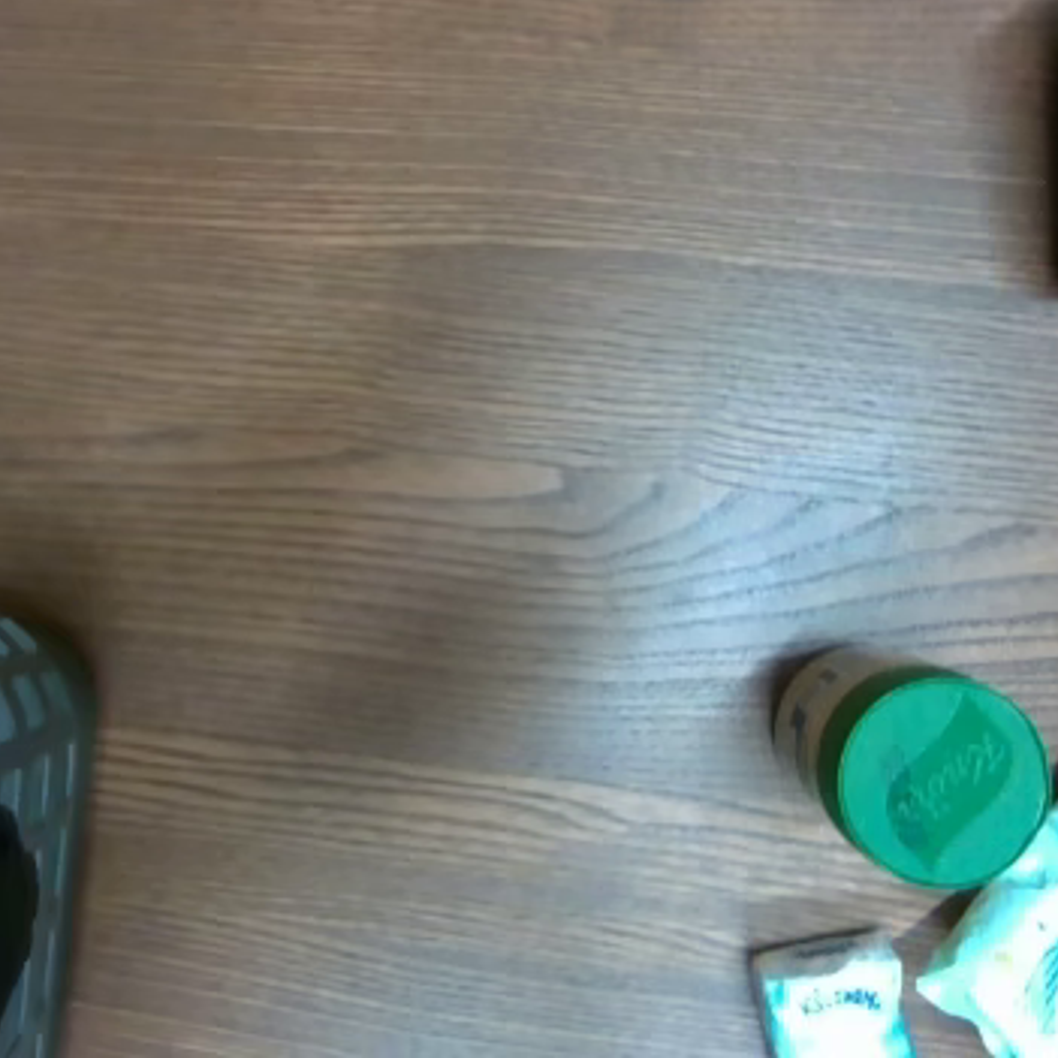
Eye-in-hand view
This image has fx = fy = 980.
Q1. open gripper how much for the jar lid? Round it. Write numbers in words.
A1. Six centimetres

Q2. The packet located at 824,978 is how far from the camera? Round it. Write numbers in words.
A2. Thirty-five centimetres

